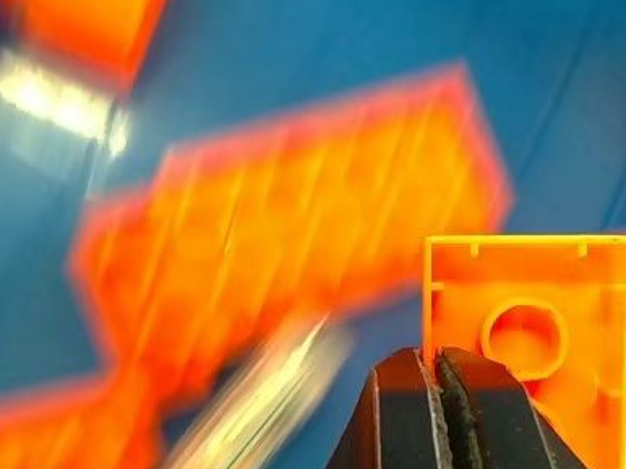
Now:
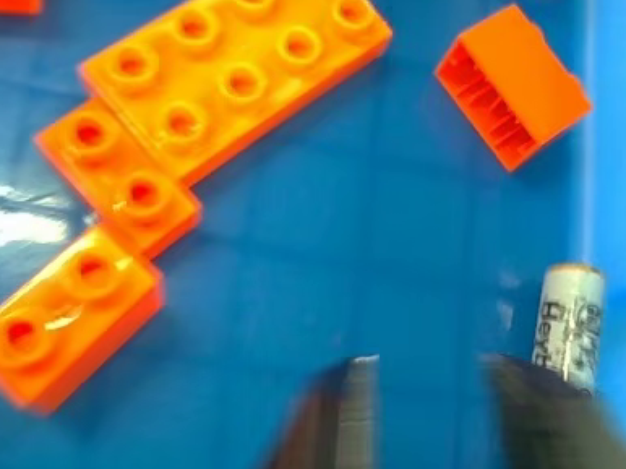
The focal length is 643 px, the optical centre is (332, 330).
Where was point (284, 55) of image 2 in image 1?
[360, 241]
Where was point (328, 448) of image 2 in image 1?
on the gripper
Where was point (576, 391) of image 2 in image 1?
on the gripper
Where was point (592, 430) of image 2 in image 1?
on the gripper
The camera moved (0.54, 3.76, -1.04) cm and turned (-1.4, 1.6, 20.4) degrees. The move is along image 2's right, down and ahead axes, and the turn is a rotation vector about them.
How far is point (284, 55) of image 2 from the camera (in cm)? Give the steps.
Same point in image 1: (360, 241)
Lens distortion: small
Corrected for the turn = (360, 241) rotated by (1.4, -1.6, -20.4) degrees = (307, 224)
Shift in y = 224 − 55 = 169 px
Pixels from centre = 224 − 330 = -106 px
Depth = (focal length × move down − pixels from centre × move ahead) / shift = (643 × 3.76 − (-106) × (-1.04)) / 169 = (2417.68 − 110.24) / 169 = 2307.44 / 169 = 13.7 cm
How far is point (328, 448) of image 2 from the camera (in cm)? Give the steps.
Same point in image 1: it moves with the camera, so can't triangulate
Depth by eye ≈ 7.3 cm
